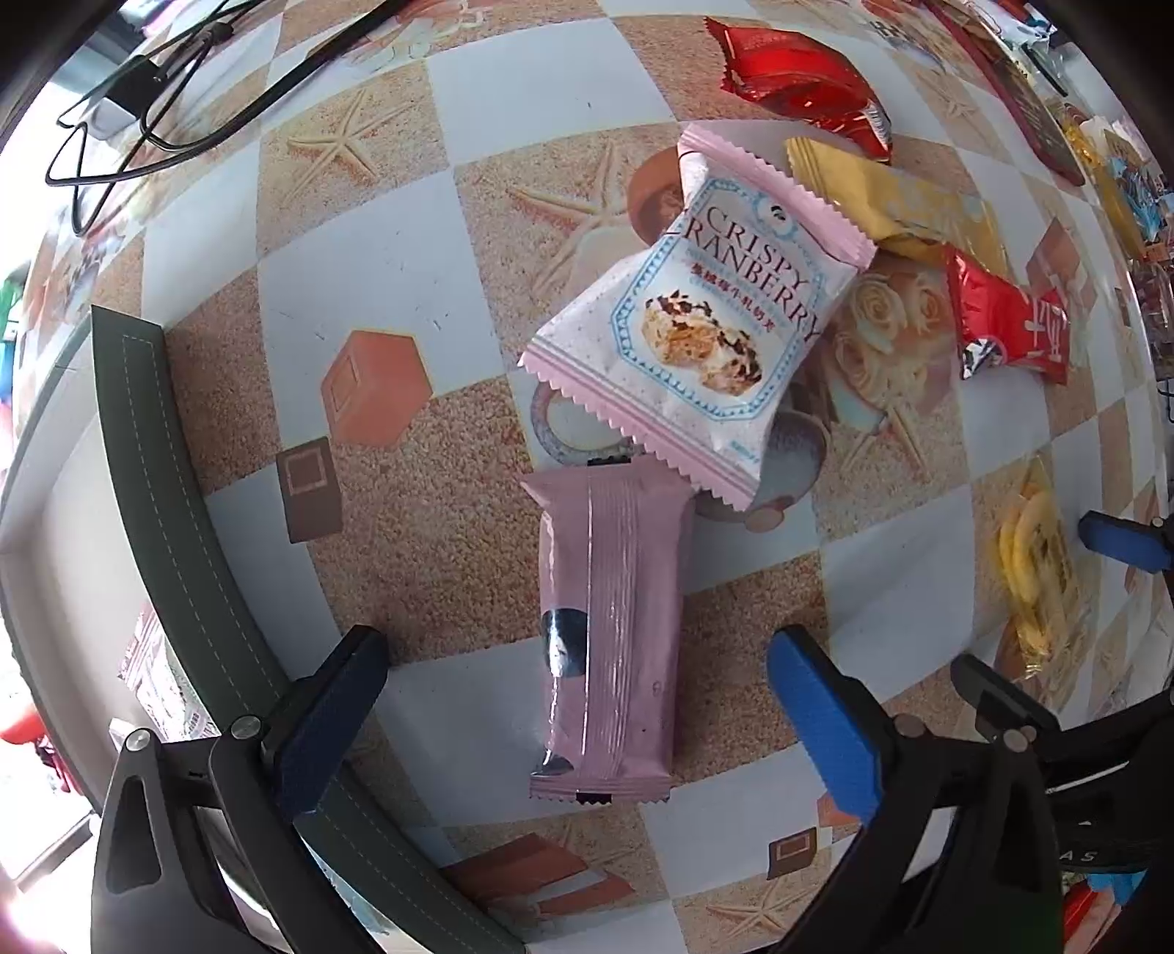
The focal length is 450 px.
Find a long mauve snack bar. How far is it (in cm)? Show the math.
Location: (610, 624)
Endpoints: (541, 632), (679, 628)
Size in the image = sqrt((679 - 541)^2 + (632 - 628)^2) = 138 px
Physical size ≈ 2.8 cm
Distance from the camera = focal length * physical size / size in the image = 450 * 2.8 / 138 = 9.1 cm
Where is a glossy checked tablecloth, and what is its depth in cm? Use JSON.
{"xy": [352, 242], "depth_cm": 9.2}
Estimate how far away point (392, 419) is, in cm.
9.7
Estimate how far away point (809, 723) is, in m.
0.078
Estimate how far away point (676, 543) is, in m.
0.086
